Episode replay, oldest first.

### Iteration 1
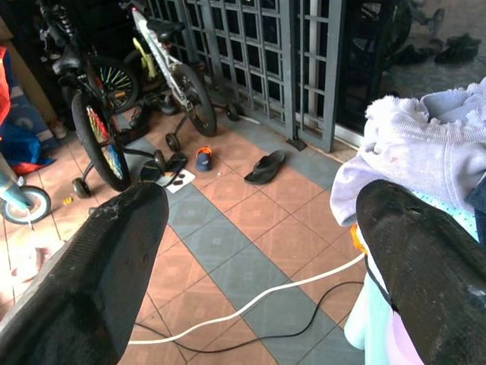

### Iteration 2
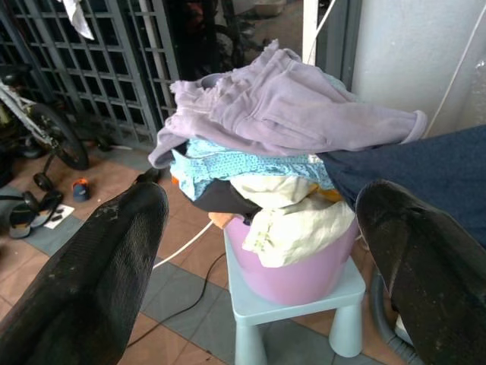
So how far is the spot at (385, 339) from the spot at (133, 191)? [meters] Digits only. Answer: 0.96
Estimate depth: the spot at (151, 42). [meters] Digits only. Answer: 1.26
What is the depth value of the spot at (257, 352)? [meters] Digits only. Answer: 0.78
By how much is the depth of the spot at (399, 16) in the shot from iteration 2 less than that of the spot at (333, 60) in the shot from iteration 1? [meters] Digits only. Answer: 0.24
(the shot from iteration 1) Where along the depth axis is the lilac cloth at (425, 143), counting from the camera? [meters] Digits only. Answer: 0.28
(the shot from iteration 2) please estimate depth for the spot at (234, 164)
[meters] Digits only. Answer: 0.42
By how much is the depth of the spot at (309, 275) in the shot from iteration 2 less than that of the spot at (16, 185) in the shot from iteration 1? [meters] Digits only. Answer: 0.65
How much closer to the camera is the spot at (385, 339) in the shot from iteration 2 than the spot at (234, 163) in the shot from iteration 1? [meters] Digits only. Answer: 0.51
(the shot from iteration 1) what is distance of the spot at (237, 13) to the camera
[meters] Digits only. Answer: 1.33
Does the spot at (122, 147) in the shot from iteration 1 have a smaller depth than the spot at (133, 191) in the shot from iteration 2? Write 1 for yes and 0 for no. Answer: 0
